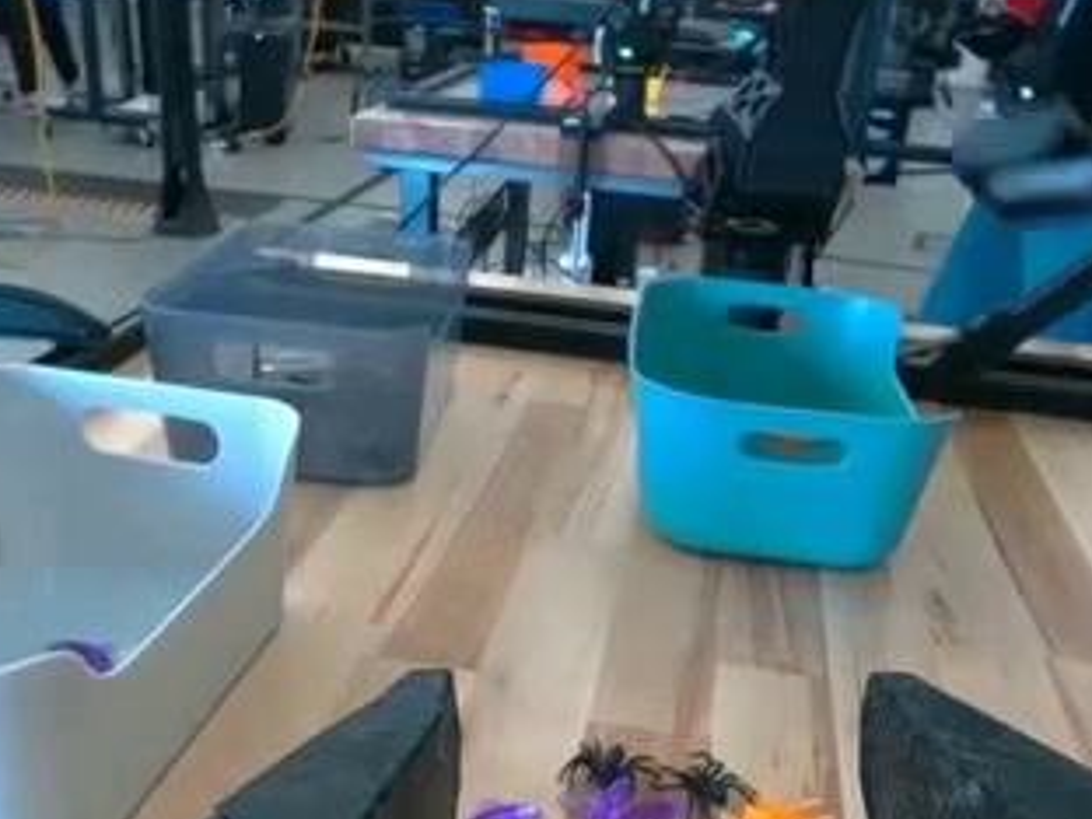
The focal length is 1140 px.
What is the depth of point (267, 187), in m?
4.604
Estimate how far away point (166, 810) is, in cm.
34.3
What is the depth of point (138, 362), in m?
0.644
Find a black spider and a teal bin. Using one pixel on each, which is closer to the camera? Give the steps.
Black spider: at (705, 782), depth ~ 37.2 cm
Teal bin: at (789, 449), depth ~ 50.2 cm
Compare the depths: 37.2 < 50.2
Closer to the camera: black spider
